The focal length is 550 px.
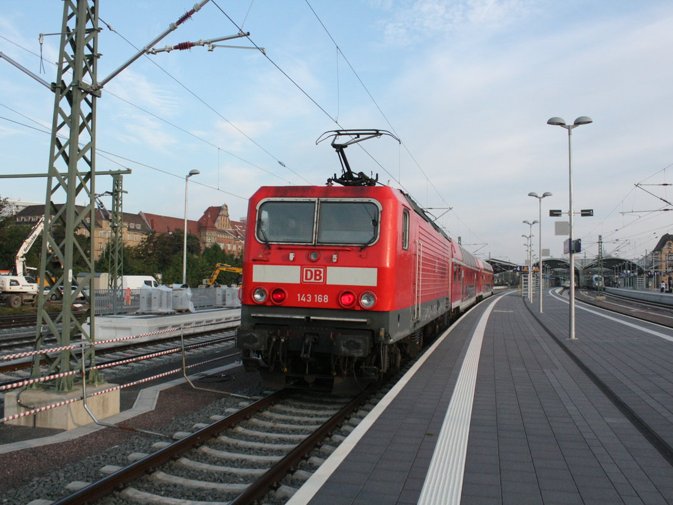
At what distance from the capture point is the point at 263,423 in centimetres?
704

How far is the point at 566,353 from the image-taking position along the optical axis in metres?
12.5

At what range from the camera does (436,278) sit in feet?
41.6

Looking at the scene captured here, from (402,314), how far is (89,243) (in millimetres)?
4521

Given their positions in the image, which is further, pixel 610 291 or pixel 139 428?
pixel 610 291

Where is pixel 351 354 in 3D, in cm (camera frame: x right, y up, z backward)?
(19, -135, -733)

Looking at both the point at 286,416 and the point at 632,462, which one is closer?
the point at 632,462

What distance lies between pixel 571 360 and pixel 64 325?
957cm

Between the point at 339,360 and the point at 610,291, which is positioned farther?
the point at 610,291

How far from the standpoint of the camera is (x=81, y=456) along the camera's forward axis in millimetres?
5791

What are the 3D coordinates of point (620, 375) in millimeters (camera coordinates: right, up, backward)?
(4995, -2159, -9576)

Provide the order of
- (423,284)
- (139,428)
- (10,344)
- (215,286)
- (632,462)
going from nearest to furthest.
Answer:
(632,462), (139,428), (423,284), (10,344), (215,286)

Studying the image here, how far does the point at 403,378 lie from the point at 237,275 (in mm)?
39504

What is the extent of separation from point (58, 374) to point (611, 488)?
617 cm

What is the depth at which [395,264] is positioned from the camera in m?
7.85

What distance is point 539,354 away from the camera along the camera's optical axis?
40.8 ft

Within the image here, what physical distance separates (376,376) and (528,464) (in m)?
3.14

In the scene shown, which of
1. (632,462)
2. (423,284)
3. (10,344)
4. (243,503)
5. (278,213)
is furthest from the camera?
(10,344)

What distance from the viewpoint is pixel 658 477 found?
4759 millimetres

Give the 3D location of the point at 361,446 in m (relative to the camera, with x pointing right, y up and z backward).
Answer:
(0.25, -1.94, -5.53)

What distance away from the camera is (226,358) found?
12.3 m

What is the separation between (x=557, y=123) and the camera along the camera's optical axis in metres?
16.7

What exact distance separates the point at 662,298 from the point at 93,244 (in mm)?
44582
